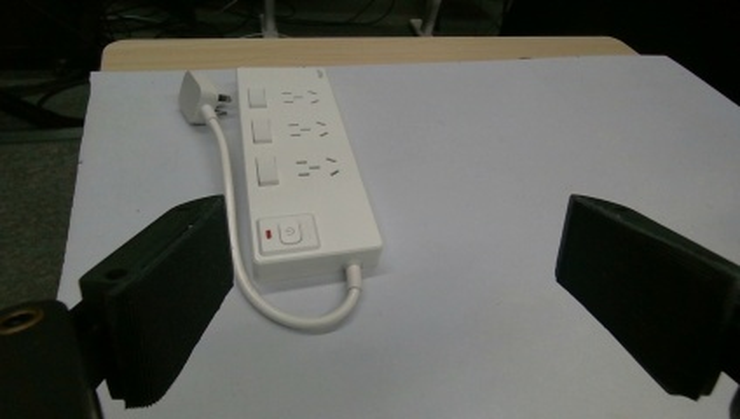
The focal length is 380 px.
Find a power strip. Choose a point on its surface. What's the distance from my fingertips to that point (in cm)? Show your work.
Where the fingertips would meet: pixel (404, 231), depth ~ 11.2 cm
Power strip: pixel (315, 234), depth ~ 24.8 cm
Forward = object depth - fingertip depth = 24.8 - 11.2 = 13.6 cm
Right of the fingertips ~ -4.5 cm
Down from the fingertips ~ 1.0 cm
Total distance = sqrt(forward**2 + right**2 + down**2) = sqrt(13.6**2 + (-4.5)**2 + 1.0**2) = 14.4 cm
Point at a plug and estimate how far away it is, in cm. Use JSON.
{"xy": [199, 93], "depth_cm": 30.6}
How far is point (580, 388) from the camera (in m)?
0.236
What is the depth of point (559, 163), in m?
0.372
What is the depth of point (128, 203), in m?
0.268
